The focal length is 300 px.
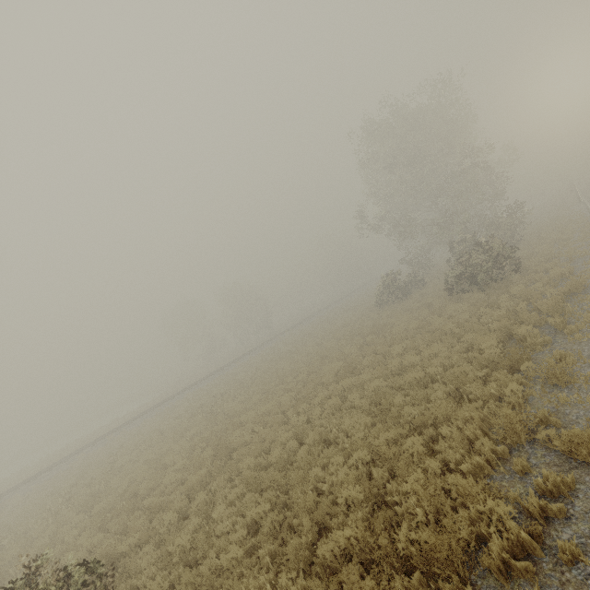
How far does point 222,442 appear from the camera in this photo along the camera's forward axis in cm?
1259

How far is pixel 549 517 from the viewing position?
444cm

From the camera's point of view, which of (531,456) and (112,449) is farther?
(112,449)

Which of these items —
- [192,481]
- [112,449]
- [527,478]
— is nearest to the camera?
[527,478]

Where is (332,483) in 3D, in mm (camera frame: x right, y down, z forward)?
(947, 4783, 7484)

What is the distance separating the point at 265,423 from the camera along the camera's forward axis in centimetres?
1360

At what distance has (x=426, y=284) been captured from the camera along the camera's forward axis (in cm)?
2859

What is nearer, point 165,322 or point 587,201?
point 587,201

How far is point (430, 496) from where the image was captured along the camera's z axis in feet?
19.4

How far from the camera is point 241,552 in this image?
6.22 meters

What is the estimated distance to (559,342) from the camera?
29.0 ft

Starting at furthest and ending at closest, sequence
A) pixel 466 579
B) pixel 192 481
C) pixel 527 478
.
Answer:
1. pixel 192 481
2. pixel 527 478
3. pixel 466 579

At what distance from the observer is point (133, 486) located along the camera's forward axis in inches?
494

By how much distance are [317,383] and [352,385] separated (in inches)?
110

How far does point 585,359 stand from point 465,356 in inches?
132

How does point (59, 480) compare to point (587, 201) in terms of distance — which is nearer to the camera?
point (59, 480)

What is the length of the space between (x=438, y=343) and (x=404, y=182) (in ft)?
66.4

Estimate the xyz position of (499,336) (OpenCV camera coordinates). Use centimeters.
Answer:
(738, 148, 1066)

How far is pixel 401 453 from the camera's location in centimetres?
682
